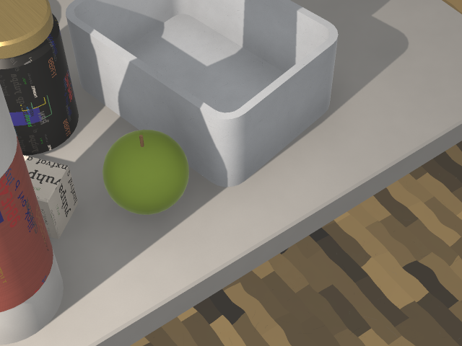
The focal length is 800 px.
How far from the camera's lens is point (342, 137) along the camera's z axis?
64.2cm

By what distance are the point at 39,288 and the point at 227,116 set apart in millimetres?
171

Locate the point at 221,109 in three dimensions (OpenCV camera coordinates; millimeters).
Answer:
(-7, -52, 659)

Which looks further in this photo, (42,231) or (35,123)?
(35,123)

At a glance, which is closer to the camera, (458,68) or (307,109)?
(307,109)

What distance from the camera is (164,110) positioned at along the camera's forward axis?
59.8cm

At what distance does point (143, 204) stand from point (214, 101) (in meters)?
0.14

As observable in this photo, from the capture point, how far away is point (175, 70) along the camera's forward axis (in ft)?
2.26

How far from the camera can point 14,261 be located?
47.0 centimetres

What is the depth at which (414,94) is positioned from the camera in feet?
2.21

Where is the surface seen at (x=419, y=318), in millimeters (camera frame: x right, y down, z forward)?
(316, 243, 1338)

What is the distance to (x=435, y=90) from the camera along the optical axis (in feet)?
2.22

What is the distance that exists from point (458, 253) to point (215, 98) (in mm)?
886

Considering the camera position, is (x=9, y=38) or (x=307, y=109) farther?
(x=307, y=109)

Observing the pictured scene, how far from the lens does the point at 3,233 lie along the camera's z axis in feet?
1.47

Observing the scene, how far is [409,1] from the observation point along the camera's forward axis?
0.75 m

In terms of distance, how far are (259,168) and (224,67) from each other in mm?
115
